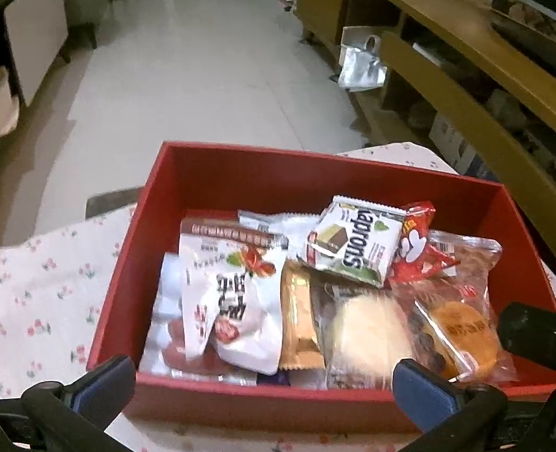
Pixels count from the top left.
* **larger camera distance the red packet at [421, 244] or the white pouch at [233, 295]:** the red packet
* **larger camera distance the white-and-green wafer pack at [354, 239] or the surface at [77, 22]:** the surface at [77, 22]
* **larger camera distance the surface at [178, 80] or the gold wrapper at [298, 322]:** the surface at [178, 80]
